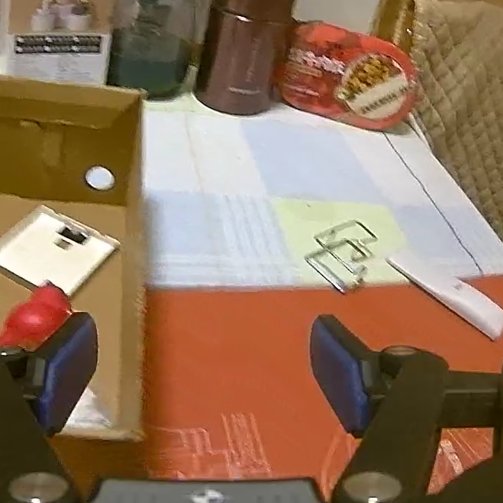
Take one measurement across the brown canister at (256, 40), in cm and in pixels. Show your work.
True size ≈ 10.9 cm
Edges: (206, 30), (286, 47)
Apparent size = √((286 - 206)² + (47 - 30)²) = 82 px
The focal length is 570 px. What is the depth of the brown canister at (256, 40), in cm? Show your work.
Distance from the camera = focal length × true size / apparent size = 570 × 10.9 / 82 = 75.8 cm
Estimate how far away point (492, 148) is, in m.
0.973
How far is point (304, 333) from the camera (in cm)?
47.0
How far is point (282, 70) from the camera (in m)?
0.802
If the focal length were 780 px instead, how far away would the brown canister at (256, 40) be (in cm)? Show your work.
Distance from the camera = focal length × true size / apparent size = 780 × 10.9 / 82 = 103.7 cm
